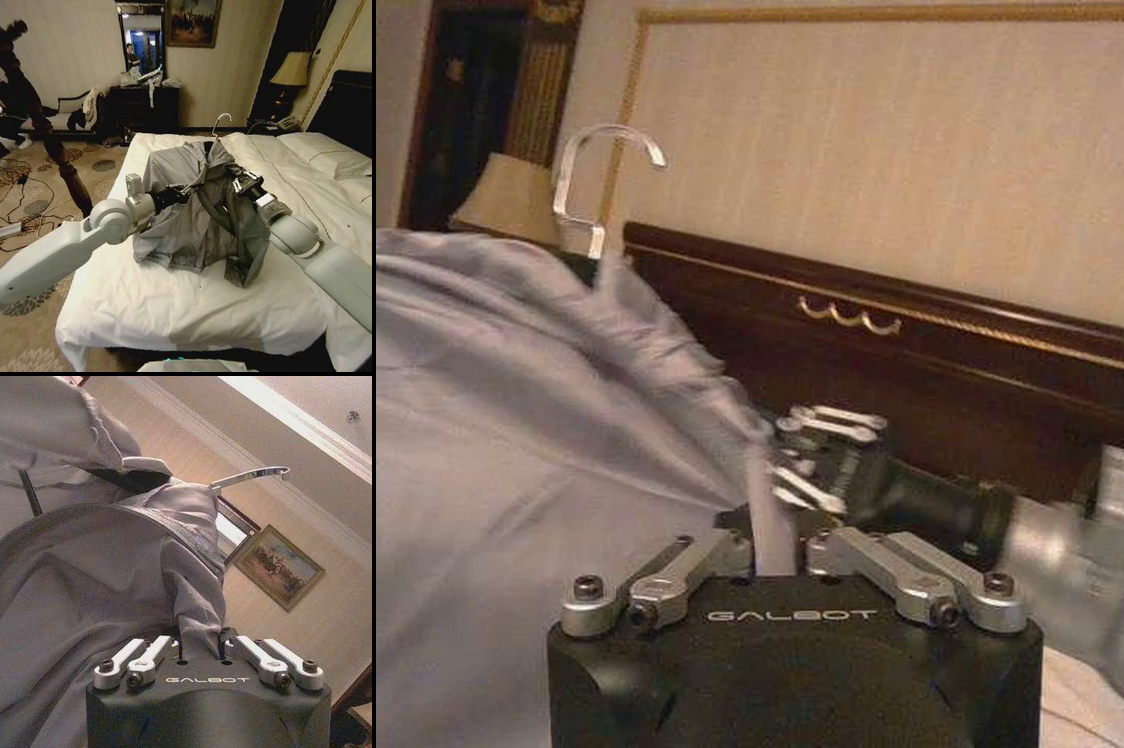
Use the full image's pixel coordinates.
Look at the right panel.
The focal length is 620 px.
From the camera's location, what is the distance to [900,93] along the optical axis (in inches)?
74.60

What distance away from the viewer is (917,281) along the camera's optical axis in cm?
186.1

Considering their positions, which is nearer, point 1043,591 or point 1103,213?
point 1043,591

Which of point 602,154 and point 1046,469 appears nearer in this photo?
point 1046,469

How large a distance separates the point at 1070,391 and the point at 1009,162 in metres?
0.661

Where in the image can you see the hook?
(563,180)

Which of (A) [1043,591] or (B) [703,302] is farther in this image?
(B) [703,302]

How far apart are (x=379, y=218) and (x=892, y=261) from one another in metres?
2.902

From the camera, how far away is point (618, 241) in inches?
97.65

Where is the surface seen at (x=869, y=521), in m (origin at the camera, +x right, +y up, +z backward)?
(0.066, -0.082, -0.340)

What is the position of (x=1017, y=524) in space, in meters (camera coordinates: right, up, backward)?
(0.137, -0.077, -0.313)

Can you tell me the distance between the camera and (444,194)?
338.0cm

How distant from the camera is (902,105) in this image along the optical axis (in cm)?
189.1

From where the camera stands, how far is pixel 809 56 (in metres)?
2.057

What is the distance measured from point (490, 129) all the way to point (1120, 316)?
10.010 ft

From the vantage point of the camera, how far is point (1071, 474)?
5.237 ft

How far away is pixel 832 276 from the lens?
1938 millimetres

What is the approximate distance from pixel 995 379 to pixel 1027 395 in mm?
93
